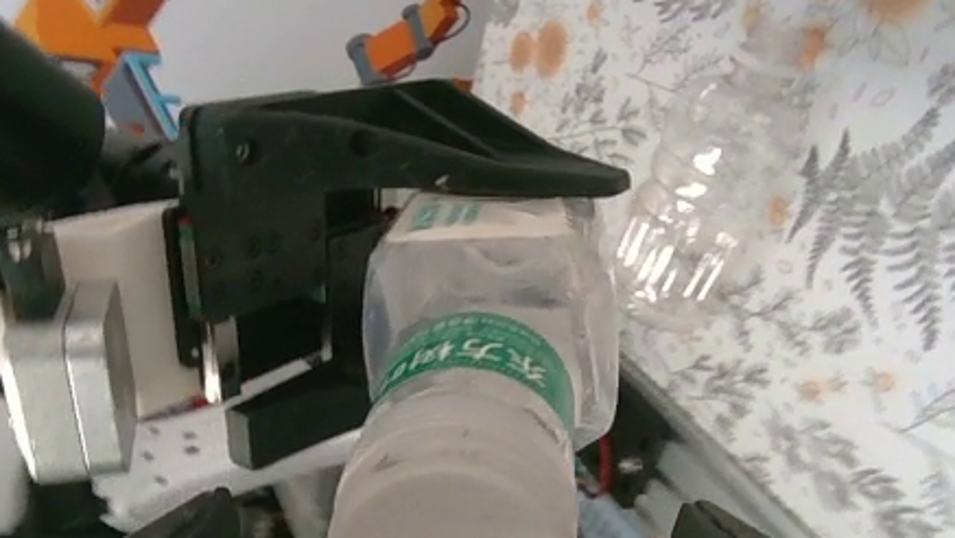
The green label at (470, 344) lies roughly 3.2 cm from the fingertips.
